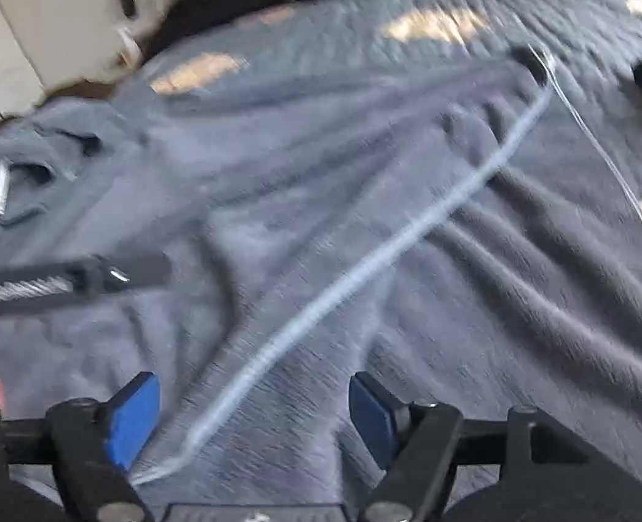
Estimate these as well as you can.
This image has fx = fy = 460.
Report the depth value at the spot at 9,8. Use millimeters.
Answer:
About 1785 mm
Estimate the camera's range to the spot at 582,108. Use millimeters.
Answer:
About 416 mm
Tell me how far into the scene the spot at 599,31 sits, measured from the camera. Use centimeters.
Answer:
About 56.8 cm
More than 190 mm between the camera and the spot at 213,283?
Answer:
Yes
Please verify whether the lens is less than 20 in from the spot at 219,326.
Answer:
Yes
